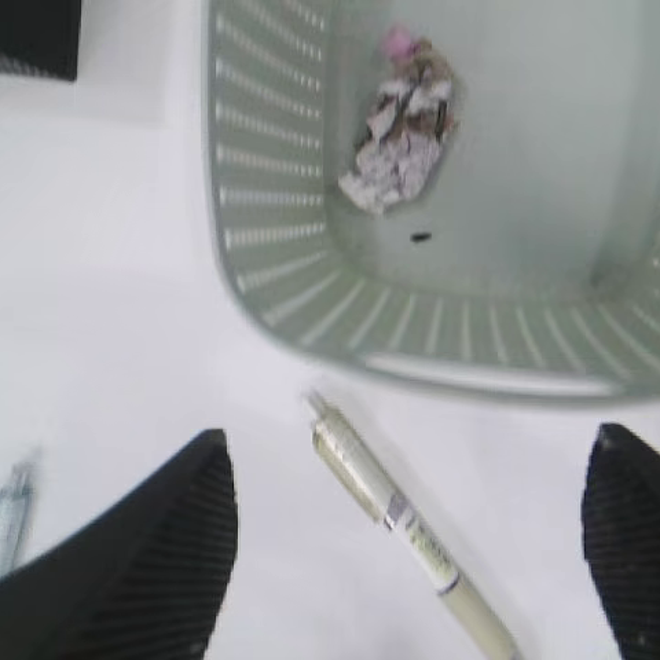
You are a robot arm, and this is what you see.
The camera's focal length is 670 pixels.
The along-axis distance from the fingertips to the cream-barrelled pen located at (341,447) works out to 11.3 cm.
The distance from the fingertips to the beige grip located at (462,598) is 16.7 cm.
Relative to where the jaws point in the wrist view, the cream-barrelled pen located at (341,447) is 8.3 cm down.
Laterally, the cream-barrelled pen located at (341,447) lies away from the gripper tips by 2.3 cm to the left.
